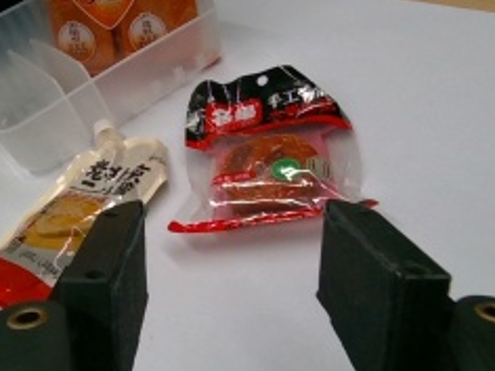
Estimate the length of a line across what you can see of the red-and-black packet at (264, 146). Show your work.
Real size ~ 11.6 cm
Edges: (187, 158), (353, 133)
Size in pixels = sqrt((353 - 187)**2 + (158 - 133)**2) = 168 px
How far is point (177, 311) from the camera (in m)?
0.242
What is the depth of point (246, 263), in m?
0.252
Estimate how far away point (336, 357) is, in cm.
20.1
